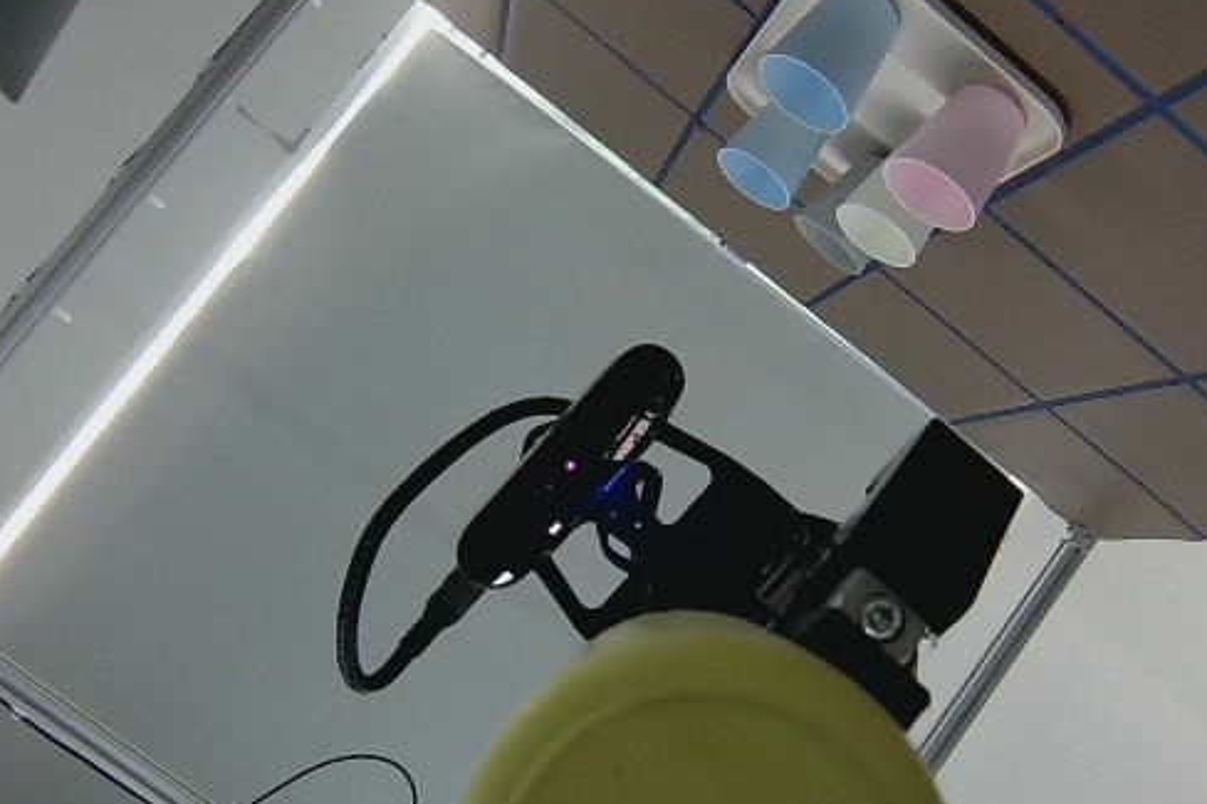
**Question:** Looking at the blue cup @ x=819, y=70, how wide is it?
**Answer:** 6.6 centimeters

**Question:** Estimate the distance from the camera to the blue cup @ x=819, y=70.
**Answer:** 79.1 centimeters

